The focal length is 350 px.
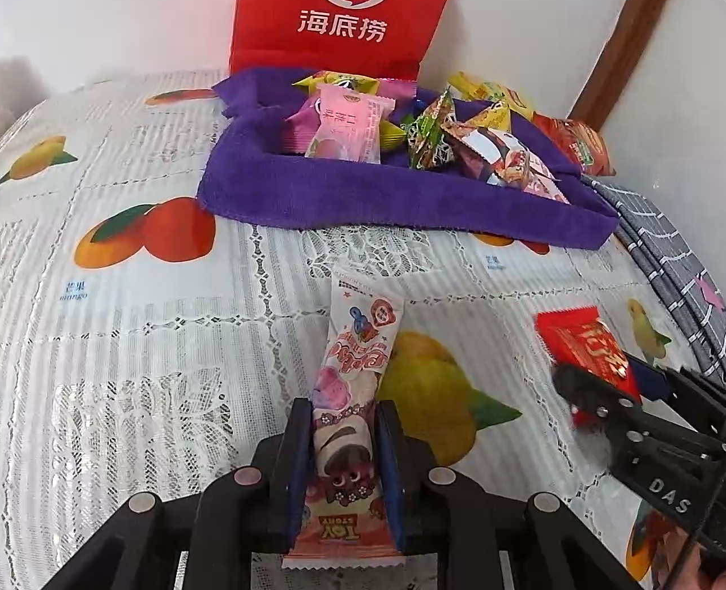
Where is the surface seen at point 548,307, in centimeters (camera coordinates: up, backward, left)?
(-0.6, -20.4, -12.1)

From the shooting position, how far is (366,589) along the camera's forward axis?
8.3 centimetres

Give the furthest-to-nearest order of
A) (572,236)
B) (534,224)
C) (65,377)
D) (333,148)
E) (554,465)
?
1. (572,236)
2. (534,224)
3. (333,148)
4. (554,465)
5. (65,377)

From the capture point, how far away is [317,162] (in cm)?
16.8

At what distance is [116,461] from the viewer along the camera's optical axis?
0.088 meters

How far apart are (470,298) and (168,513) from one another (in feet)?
0.561

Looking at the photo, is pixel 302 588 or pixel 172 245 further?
pixel 172 245

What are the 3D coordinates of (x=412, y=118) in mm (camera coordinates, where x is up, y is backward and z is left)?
(144, -255, -41)

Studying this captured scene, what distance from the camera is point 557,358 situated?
17.2 cm

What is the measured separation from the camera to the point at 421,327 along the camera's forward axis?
164 mm

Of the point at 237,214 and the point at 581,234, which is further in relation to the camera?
the point at 581,234

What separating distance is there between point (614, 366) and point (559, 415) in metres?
0.048

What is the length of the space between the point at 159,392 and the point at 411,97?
0.897ft

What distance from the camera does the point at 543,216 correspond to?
0.233m

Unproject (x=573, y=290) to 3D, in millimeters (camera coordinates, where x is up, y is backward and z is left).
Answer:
(6, -227, -158)

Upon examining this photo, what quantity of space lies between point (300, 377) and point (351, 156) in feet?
0.453

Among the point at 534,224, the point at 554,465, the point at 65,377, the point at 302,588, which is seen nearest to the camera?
the point at 302,588

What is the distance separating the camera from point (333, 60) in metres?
0.321

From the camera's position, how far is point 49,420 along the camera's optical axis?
8.6cm

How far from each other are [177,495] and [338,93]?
0.749ft

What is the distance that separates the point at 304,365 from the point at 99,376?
0.278 feet

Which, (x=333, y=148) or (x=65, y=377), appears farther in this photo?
(x=333, y=148)

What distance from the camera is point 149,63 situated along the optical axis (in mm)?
320
